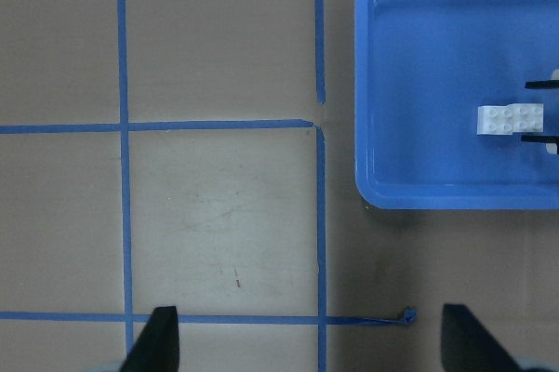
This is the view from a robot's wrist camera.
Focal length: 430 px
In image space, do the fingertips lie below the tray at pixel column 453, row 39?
yes

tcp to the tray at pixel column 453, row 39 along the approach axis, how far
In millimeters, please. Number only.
363

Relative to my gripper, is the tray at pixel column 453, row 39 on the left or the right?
right

